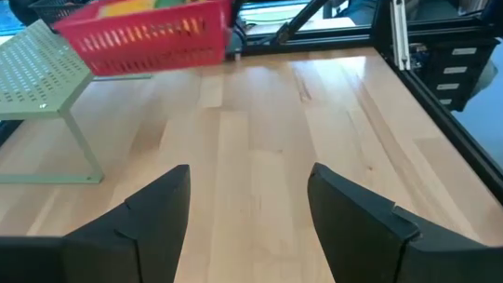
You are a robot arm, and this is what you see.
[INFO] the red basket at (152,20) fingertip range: 183 mm.
